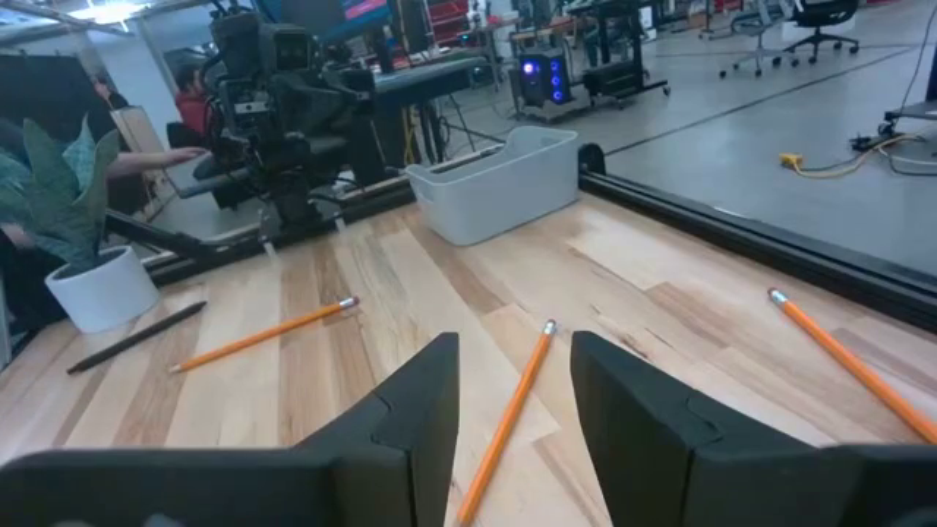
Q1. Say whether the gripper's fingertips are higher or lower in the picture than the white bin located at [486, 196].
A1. The gripper's fingertips are lower in the picture.

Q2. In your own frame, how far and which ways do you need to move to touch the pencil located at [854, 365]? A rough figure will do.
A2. 213 millimetres right, 96 millimetres down and 143 millimetres forward in the hand's frame.

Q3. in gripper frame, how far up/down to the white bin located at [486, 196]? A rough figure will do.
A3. For the arm to point straight at the white bin located at [486, 196], its up/down shift in the tool frame is 60 millimetres down.

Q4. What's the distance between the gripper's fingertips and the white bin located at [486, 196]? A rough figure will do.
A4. 436 millimetres.

